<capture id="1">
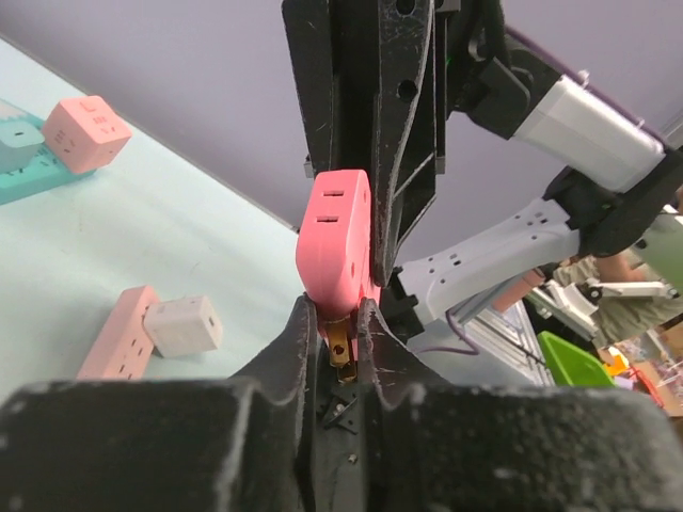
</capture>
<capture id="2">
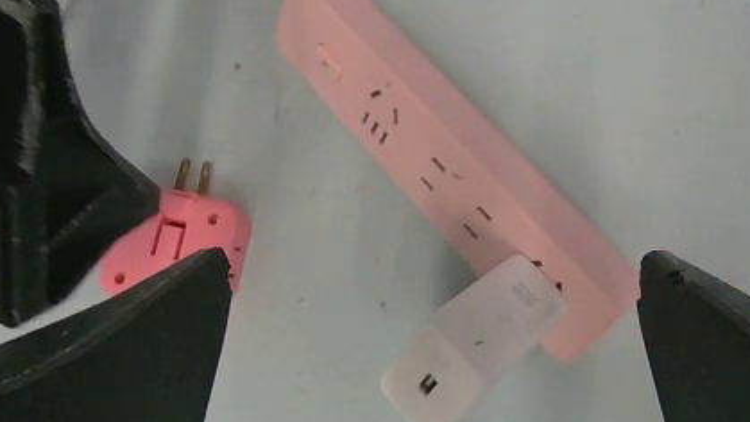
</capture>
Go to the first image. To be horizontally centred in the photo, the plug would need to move right.
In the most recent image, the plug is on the right.
